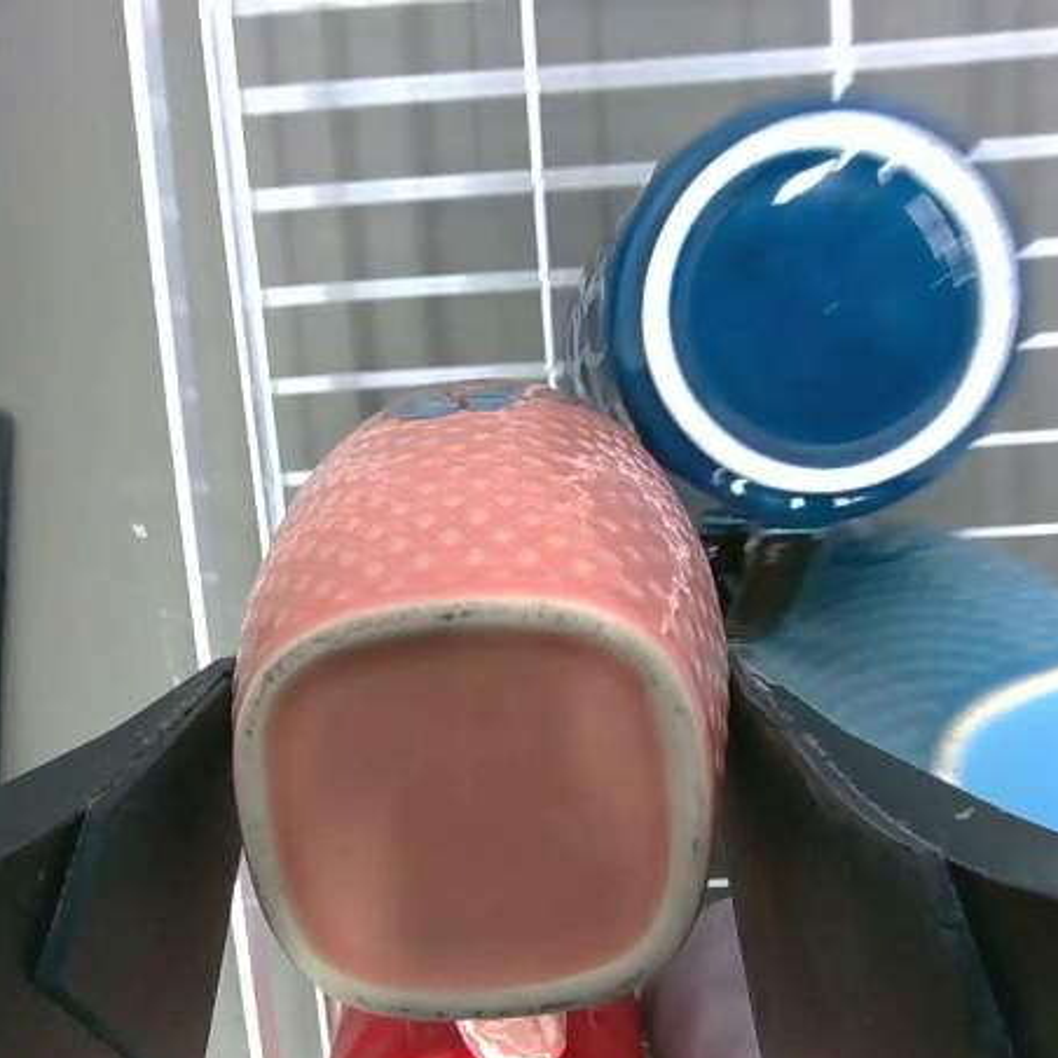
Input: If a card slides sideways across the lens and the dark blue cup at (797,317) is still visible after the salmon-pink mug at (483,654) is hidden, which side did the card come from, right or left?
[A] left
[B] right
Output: A
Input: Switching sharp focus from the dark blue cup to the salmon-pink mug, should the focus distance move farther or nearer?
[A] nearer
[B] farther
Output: A
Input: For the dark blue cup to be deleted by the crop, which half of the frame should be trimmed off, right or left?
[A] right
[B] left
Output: A
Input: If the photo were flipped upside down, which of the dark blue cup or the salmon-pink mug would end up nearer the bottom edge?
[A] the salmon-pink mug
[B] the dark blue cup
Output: B
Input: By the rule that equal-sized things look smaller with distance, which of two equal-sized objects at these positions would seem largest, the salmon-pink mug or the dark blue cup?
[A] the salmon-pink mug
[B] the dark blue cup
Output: A
